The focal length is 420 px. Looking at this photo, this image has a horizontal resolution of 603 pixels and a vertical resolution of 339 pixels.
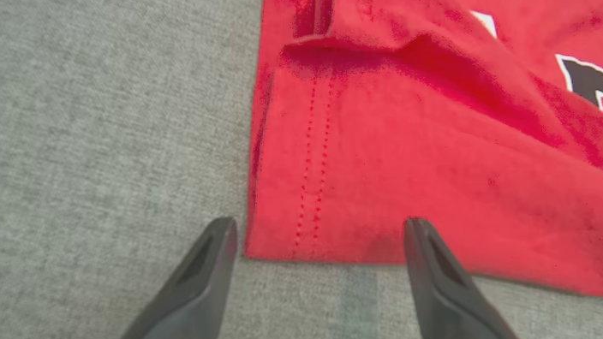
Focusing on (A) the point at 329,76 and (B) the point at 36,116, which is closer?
(B) the point at 36,116

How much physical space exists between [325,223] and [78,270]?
63 millimetres

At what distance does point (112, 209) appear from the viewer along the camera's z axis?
0.10 m

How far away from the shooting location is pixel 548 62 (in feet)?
0.62

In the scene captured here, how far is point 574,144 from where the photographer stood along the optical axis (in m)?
0.16

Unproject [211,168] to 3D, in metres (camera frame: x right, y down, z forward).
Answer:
(-0.025, 0.000, 0.116)

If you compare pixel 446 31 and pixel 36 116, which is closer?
pixel 36 116

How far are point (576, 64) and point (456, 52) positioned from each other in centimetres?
10.0

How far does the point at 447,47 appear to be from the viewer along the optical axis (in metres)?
0.14

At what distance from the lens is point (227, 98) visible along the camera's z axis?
0.413 feet

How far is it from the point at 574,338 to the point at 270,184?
0.12 meters

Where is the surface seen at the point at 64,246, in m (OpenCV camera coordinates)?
(-0.056, 0.018, 0.097)

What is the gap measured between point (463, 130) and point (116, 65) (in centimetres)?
10.7

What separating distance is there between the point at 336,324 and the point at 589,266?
94mm

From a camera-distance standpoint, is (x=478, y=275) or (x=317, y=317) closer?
(x=317, y=317)

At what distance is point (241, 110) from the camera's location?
126 mm

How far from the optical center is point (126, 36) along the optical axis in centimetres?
12.3

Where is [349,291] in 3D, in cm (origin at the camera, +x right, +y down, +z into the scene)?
(1.4, 3.5, 11.6)

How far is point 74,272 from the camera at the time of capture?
96mm

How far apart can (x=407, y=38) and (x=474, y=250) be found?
0.07 metres

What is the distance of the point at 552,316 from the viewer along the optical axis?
0.445 feet
